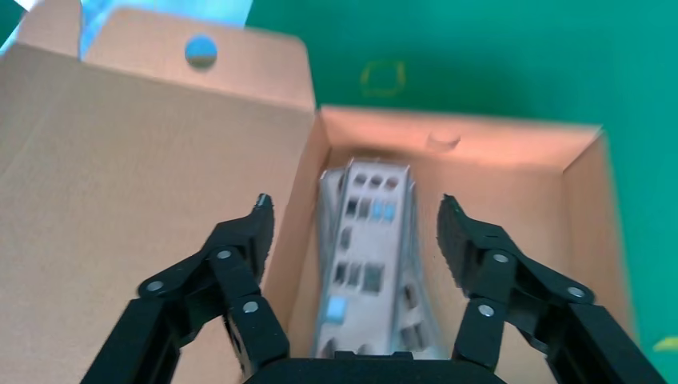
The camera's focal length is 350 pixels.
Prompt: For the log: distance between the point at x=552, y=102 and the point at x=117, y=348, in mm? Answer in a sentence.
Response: The point at x=552, y=102 and the point at x=117, y=348 sit about 313 millimeters from each other.

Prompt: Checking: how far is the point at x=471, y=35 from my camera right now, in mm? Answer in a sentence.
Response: The distance between the lens and the point at x=471, y=35 is 306 millimeters.

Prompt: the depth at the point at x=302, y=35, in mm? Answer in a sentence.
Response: The distance between the camera and the point at x=302, y=35 comes out to 326 millimeters.

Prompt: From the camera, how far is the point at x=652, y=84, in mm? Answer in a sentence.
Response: From the lens, the point at x=652, y=84 is about 274 millimeters away.

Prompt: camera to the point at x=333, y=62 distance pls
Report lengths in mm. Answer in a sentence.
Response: In this image, the depth of the point at x=333, y=62 is roughly 309 millimeters.

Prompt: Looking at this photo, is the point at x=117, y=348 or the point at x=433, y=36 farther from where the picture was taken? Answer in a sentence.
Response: Of the point at x=117, y=348 and the point at x=433, y=36, the one with the larger depth is the point at x=433, y=36.

